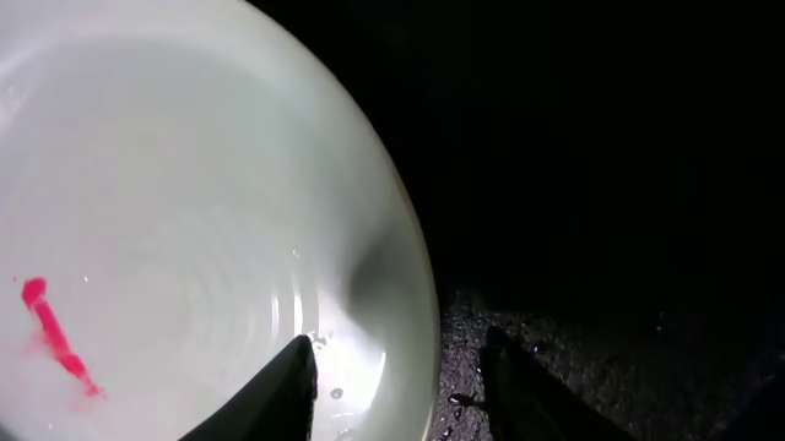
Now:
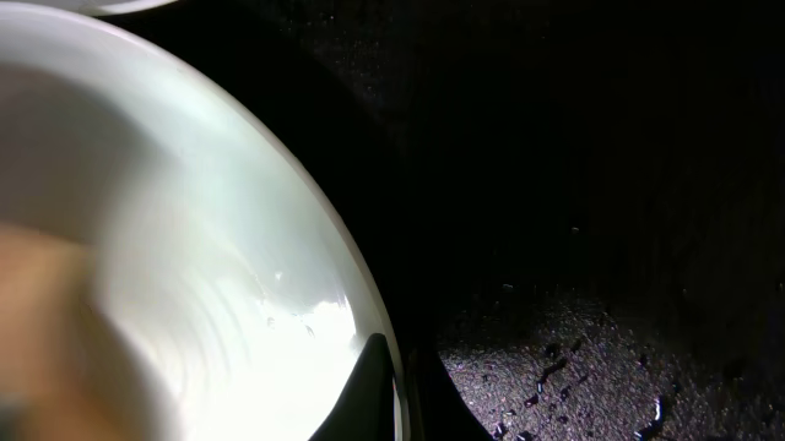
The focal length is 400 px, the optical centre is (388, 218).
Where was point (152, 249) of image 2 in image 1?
[187, 176]
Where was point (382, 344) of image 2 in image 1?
on the gripper
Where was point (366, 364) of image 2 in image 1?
on the gripper
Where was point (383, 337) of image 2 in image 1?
on the gripper
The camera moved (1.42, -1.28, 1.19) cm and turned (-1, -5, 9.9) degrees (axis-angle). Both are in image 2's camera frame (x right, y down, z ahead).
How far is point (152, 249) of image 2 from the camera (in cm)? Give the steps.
Match in image 1: (187, 176)
Lens distortion: small
Without the rotation = (187, 176) rotated by (1, 5, -9.9) degrees = (224, 202)
Disparity in x = 224 − 152 = 72 px
Pixels from centre = 224 − 388 = -164 px
Depth = (focal length × move right − pixels from centre × move ahead) ÷ disparity = (400 × 1.42 − (-164) × 1.19) ÷ 72 = (568 − (-195.16)) ÷ 72 = 763.16 ÷ 72 = 10.6 cm
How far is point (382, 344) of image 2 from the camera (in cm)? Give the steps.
Match in image 1: it moves with the camera, so can't triangulate
Depth by eye ≈ 8.6 cm
